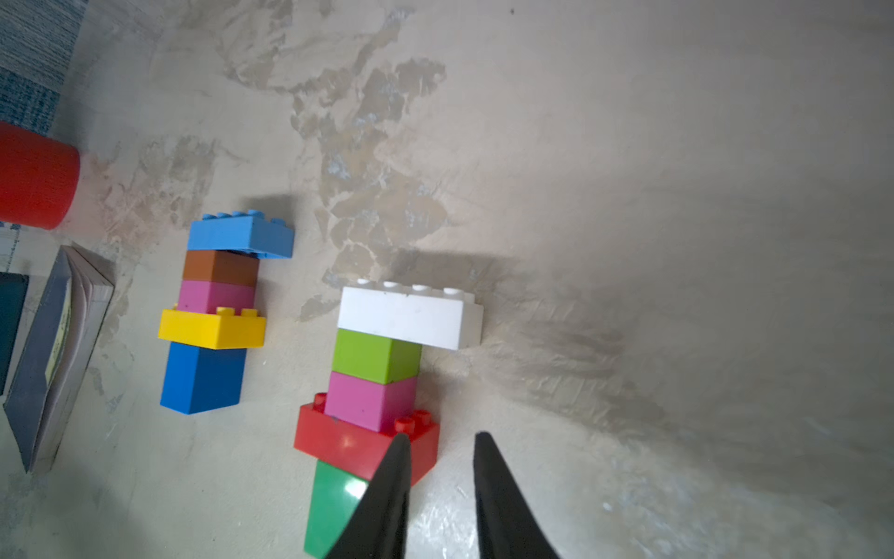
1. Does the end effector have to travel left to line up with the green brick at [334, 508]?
Yes.
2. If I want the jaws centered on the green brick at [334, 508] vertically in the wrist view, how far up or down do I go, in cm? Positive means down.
6.7
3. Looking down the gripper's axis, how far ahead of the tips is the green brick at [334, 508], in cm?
2.2
